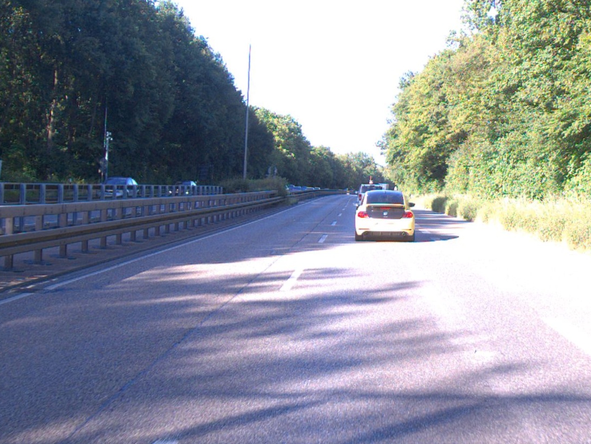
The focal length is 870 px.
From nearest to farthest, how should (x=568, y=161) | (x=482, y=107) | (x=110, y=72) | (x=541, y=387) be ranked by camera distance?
(x=541, y=387)
(x=568, y=161)
(x=482, y=107)
(x=110, y=72)

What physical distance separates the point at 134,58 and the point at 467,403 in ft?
253

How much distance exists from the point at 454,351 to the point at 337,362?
1216mm

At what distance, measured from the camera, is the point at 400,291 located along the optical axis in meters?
13.0

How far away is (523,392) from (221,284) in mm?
7996

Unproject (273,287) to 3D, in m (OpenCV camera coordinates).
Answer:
(-0.33, 0.96, 13.70)

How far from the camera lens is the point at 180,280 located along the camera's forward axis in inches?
585

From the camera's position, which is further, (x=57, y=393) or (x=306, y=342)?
(x=306, y=342)

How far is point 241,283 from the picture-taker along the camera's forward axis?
14291mm

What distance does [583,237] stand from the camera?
868 inches

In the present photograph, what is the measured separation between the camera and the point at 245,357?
26.7ft

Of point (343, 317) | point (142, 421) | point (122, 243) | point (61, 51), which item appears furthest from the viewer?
point (61, 51)

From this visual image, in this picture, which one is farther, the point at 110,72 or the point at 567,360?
the point at 110,72

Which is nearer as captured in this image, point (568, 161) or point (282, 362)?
point (282, 362)

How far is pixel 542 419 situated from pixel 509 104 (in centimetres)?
4595

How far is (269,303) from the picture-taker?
12.0 m

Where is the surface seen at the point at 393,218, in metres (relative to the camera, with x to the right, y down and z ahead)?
(2.76, -0.09, 24.41)

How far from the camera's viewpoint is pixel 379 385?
6.88 metres

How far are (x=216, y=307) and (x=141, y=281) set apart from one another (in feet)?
12.0

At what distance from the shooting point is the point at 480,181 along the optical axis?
66.6 m

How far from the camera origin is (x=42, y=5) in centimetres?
5689

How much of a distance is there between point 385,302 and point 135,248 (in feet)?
34.8

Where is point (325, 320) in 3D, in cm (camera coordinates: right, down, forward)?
(37, 111, 1037)
